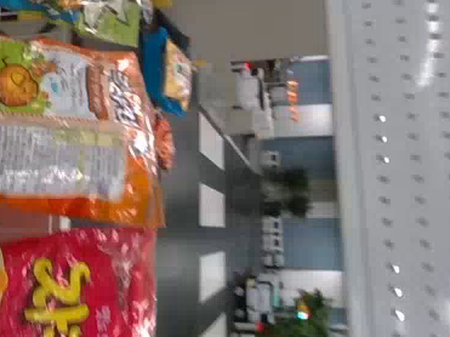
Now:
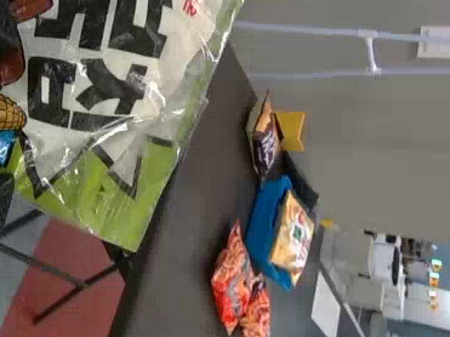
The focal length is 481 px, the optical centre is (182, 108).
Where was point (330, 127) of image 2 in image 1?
out of view
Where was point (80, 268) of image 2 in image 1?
hidden
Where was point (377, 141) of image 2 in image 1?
out of view
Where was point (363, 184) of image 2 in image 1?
[222, 24]
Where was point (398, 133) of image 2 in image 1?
out of view
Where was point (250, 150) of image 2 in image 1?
hidden
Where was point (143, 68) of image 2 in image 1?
out of view
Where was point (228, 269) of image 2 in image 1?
hidden
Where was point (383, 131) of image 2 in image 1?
out of view
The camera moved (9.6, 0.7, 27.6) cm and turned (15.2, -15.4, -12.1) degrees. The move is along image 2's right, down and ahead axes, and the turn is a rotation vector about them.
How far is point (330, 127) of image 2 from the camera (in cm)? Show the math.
Same point in image 1: out of view, so can't triangulate
Depth by eye ≈ 142.6 cm
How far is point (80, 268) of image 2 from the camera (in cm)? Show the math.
Same point in image 1: hidden, so can't triangulate
Depth by eye ≈ 174.4 cm
